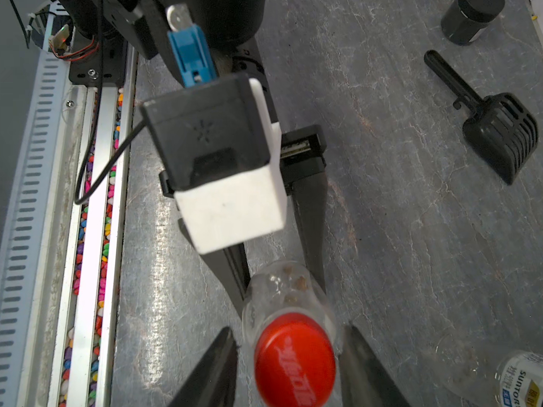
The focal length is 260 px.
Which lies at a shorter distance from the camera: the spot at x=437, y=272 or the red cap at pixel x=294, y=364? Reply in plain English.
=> The red cap at pixel x=294, y=364, by the look of it.
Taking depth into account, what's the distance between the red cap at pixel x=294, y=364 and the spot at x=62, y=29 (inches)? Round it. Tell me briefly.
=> Close to 20 inches.
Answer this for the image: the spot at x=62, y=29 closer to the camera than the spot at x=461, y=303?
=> Nope
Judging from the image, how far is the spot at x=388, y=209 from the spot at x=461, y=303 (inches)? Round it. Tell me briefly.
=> Looks like 6 inches.
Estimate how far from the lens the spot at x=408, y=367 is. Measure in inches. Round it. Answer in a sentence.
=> The camera is 12 inches from the spot at x=408, y=367.
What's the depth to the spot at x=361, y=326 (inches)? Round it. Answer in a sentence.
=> That's 13 inches.
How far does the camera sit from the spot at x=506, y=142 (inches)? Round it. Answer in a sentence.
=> I'd say 14 inches.
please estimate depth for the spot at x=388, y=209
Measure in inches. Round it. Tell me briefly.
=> Estimated at 14 inches.
